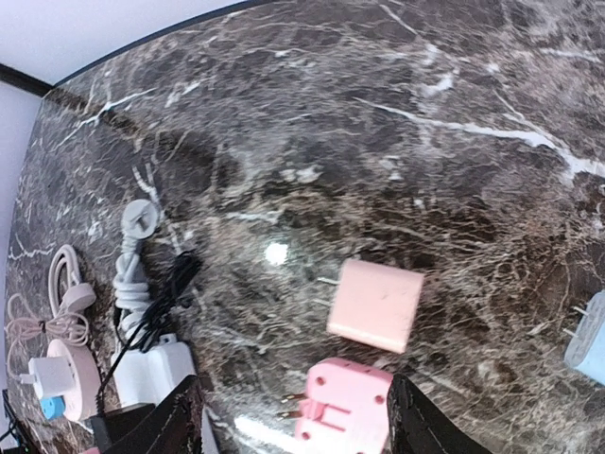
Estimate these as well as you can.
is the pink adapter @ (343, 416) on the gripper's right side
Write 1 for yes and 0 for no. 1
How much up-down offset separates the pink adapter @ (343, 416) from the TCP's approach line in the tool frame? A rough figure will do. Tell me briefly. 8 cm down in the tool frame.
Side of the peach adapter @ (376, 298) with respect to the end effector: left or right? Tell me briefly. Right, as far as I can tell.
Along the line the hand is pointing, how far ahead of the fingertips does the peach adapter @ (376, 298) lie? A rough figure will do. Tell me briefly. It's 6 cm.
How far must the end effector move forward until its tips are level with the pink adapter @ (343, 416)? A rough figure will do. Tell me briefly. Roughly 4 cm.
